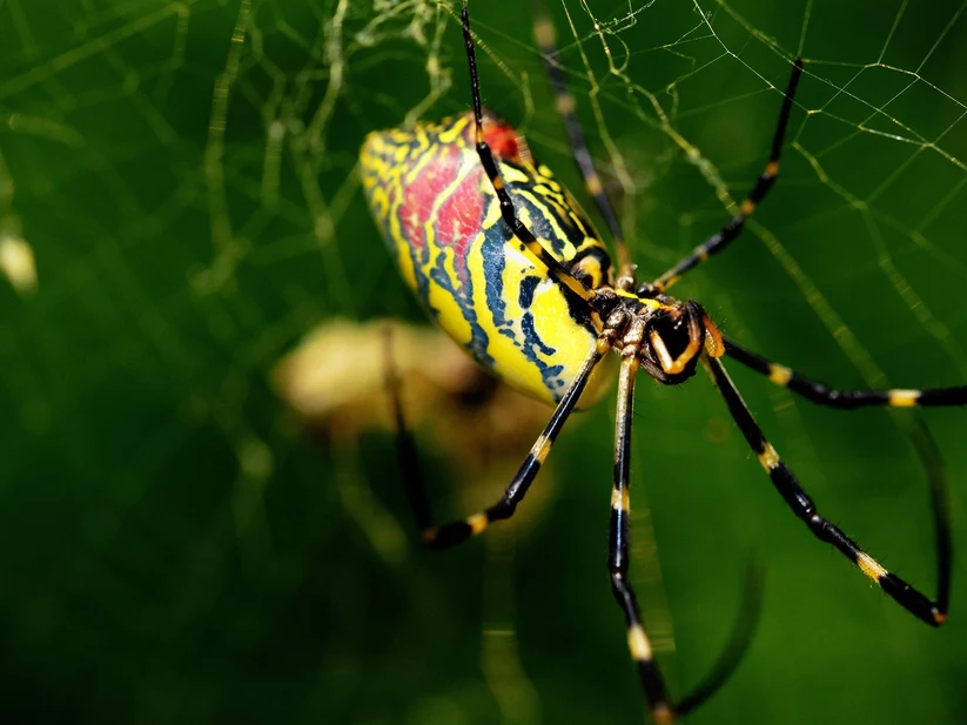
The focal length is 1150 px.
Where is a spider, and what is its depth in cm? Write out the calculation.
Position in the image: (586, 315)
Opposite edges: (374, 132), (942, 623)
Span in the image = √((942 − 374)² + (623 − 132)²) = 751 px
Actual span ≈ 4.6 cm
Depth = focal length × actual span ÷ span in the image = 1150 × 4.6 ÷ 751 = 7.0 cm
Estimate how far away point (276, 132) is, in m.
0.08
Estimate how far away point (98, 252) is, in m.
0.09
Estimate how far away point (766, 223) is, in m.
0.08
